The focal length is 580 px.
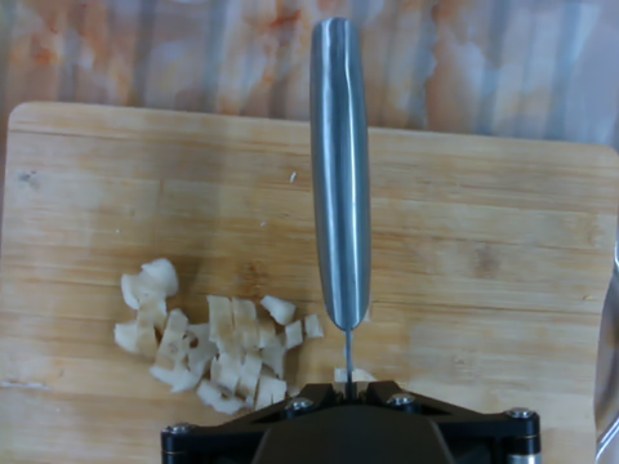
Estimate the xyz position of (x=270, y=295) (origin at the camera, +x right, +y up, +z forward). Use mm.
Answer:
(-22, -35, 325)

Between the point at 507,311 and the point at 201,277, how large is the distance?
0.561ft

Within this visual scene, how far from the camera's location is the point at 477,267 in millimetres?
318

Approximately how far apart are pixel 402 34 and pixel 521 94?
77 millimetres

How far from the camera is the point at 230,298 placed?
1.073 feet

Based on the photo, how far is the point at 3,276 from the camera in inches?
13.24

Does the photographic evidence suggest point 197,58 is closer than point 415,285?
No

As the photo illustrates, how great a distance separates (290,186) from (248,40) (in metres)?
0.091

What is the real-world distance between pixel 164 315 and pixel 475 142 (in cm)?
19.2

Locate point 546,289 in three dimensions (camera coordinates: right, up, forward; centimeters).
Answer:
(13.2, -3.2, 31.6)

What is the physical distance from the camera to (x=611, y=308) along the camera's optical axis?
0.326 m

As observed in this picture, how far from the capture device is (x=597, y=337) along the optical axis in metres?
0.315

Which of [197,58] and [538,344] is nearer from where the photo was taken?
[538,344]

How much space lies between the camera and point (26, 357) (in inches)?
13.22

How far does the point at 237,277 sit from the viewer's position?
1.073 ft

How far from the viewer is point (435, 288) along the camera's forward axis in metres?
0.320

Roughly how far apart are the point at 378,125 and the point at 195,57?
4.45 inches

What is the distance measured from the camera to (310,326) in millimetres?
319

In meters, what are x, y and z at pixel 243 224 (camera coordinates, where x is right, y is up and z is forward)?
(-0.037, 0.004, 0.327)

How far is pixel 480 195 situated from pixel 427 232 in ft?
0.118
